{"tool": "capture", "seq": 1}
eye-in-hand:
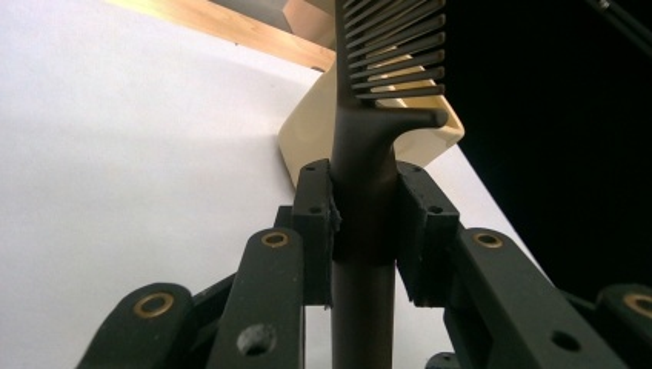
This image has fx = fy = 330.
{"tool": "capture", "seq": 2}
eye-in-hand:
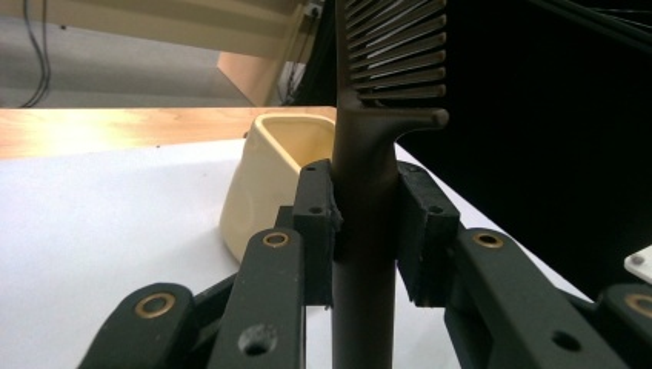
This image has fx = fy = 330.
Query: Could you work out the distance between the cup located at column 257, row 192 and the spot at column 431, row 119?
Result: Straight-line distance, the cup located at column 257, row 192 to the spot at column 431, row 119: 16.0 cm.
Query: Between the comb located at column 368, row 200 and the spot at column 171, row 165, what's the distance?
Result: The distance separating the comb located at column 368, row 200 and the spot at column 171, row 165 is roughly 28.3 cm.
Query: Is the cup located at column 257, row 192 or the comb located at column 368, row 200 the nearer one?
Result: For the cup located at column 257, row 192 versus the comb located at column 368, row 200, closer to the camera is the comb.
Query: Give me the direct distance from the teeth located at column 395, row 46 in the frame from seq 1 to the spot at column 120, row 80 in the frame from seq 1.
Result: The vector from the teeth located at column 395, row 46 in the frame from seq 1 to the spot at column 120, row 80 in the frame from seq 1 has a length of 21.0 cm.
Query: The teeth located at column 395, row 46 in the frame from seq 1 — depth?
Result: The distance from the camera to the teeth located at column 395, row 46 in the frame from seq 1 is 8.7 cm.
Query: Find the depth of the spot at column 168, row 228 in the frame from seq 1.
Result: The camera sees the spot at column 168, row 228 in the frame from seq 1 at a depth of 18.6 cm.
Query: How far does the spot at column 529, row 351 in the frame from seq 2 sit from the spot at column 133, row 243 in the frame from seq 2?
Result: The 3D distance between the spot at column 133, row 243 in the frame from seq 2 and the spot at column 529, row 351 in the frame from seq 2 comes to 26.2 cm.
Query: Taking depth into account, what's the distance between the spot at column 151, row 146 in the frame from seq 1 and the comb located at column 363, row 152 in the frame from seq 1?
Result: The distance from the spot at column 151, row 146 in the frame from seq 1 to the comb located at column 363, row 152 in the frame from seq 1 is 16.8 cm.
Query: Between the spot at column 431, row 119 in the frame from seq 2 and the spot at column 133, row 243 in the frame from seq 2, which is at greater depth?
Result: From the camera's viewpoint, the farther of the spot at column 431, row 119 in the frame from seq 2 and the spot at column 133, row 243 in the frame from seq 2 is the spot at column 133, row 243 in the frame from seq 2.
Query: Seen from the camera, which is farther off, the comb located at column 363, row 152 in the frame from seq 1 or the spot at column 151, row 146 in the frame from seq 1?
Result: As for the comb located at column 363, row 152 in the frame from seq 1 and the spot at column 151, row 146 in the frame from seq 1, the farther away is the spot at column 151, row 146 in the frame from seq 1.
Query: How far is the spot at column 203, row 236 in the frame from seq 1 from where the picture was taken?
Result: Seen from the camera, the spot at column 203, row 236 in the frame from seq 1 lies at a depth of 19.7 cm.
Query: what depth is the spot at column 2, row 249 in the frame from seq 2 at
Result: The estimated depth of the spot at column 2, row 249 in the frame from seq 2 from the camera is 20.5 cm.
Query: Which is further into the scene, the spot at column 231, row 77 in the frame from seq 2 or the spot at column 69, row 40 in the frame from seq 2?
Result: As for the spot at column 231, row 77 in the frame from seq 2 and the spot at column 69, row 40 in the frame from seq 2, the farther away is the spot at column 231, row 77 in the frame from seq 2.
